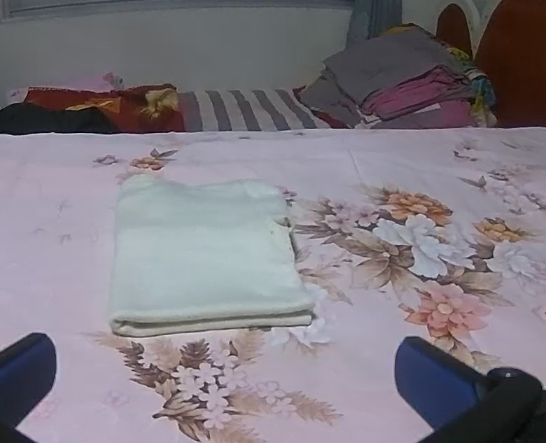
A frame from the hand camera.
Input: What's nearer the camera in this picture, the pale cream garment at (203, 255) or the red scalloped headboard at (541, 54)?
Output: The pale cream garment
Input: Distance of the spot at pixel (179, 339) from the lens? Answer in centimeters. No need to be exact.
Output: 39 cm
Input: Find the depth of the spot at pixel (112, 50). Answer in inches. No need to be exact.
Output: 83 in
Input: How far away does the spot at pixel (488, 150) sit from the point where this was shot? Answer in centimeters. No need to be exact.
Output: 91 cm
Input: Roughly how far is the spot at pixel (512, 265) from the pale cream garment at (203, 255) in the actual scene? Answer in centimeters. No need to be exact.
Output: 33 cm
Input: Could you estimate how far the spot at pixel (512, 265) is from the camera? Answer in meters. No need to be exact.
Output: 0.53 m
